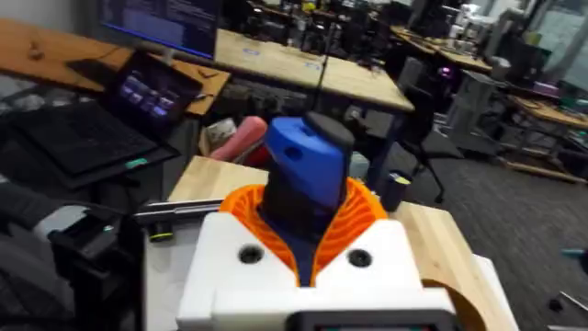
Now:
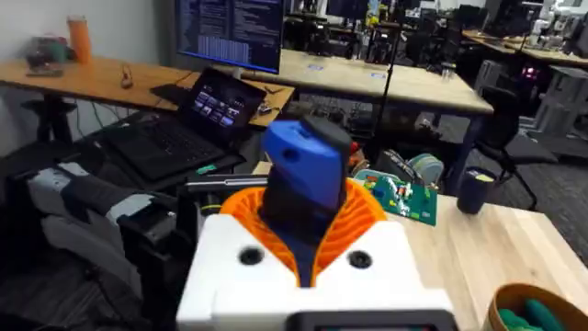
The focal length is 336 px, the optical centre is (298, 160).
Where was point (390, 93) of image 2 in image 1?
[323, 86]
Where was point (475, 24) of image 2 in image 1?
[402, 20]
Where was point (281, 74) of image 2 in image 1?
[216, 57]
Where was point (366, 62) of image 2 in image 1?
[301, 51]
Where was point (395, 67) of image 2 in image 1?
[329, 60]
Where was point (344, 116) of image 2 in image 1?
[278, 102]
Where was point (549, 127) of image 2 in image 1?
[458, 125]
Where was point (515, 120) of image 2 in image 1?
[431, 118]
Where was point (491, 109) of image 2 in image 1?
[412, 108]
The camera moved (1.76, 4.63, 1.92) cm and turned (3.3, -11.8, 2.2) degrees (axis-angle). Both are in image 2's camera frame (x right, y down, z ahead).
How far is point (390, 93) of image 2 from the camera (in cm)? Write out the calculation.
In image 1: (323, 86)
Lens distortion: small
Corrected for the turn = (323, 86) rotated by (-3.3, 11.8, -2.2) degrees = (391, 102)
Disparity in y = 102 - 93 = 9 px, too small to triangulate
Depth ≈ 213.2 cm
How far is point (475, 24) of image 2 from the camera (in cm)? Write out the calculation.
In image 1: (402, 20)
Lens distortion: small
Corrected for the turn = (402, 20) rotated by (-3.3, 11.8, -2.2) degrees = (475, 26)
Disparity in y = 26 - 24 = 2 px, too small to triangulate
Depth ≈ 535.3 cm
